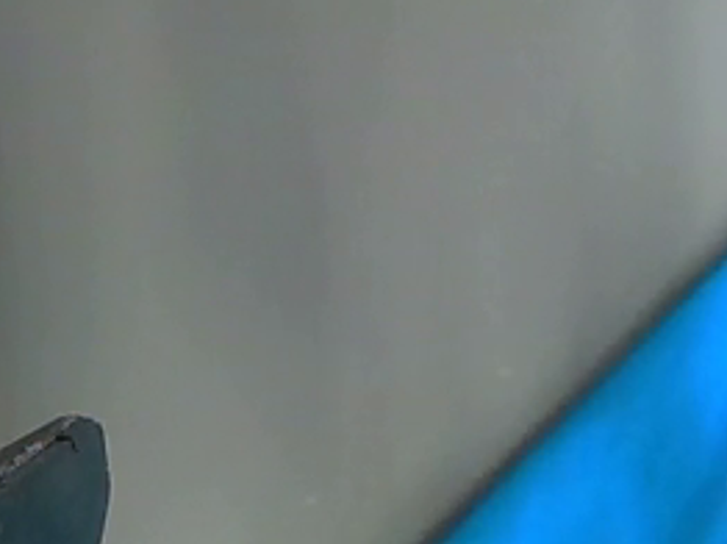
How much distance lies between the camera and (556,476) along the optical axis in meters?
0.34

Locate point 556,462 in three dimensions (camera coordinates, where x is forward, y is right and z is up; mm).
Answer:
(337, 61, -60)

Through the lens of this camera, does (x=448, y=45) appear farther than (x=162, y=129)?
Yes

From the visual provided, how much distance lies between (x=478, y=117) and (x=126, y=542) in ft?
0.53

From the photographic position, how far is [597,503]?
1.120 ft

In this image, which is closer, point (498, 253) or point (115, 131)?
point (115, 131)

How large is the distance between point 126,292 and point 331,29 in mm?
96

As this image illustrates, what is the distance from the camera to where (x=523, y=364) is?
338 millimetres

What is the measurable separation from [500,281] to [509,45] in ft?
0.24

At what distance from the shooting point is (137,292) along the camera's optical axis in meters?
0.30

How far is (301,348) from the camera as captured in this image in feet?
1.04

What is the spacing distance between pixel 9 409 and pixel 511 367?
0.485 feet

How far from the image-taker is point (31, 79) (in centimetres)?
29.5

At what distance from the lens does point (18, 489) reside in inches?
4.67

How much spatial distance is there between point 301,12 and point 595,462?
0.17 m

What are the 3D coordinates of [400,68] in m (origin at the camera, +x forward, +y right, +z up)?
(0.324, 0.011, 0.060)

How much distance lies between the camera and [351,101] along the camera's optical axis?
1.049 feet

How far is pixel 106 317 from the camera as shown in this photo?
301 millimetres

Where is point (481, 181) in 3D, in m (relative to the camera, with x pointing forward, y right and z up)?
(0.332, 0.036, 0.027)

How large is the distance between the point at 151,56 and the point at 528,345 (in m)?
0.14
